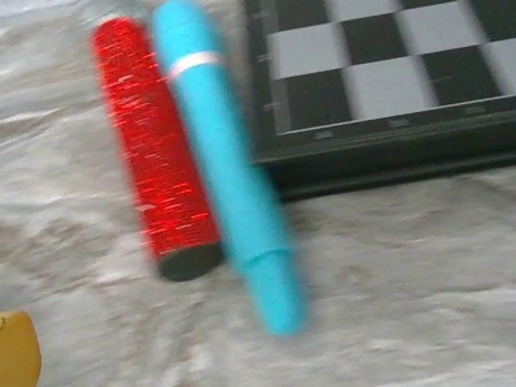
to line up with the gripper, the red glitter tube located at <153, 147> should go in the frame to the right.
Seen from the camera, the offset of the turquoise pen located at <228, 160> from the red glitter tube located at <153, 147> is 44 millimetres to the right, 7 millimetres down and 11 millimetres back.
